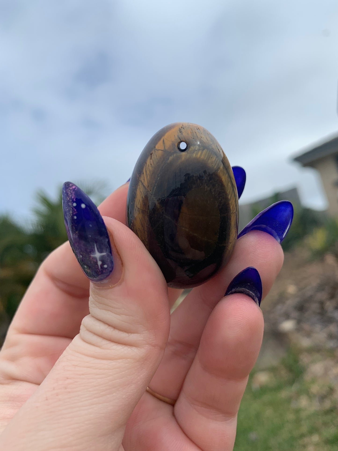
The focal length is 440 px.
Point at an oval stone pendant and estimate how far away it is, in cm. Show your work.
Location: (184, 203)
Edge pixels: (176, 124), (193, 286)
Apparent size = √((193 - 176)² + (286 - 124)²) = 163 px
Real size ≈ 4.3 cm
Distance = focal length · real size / apparent size = 440 · 4.3 / 163 = 11.6 cm
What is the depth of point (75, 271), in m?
0.17
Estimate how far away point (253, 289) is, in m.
0.12
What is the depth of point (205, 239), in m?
0.12
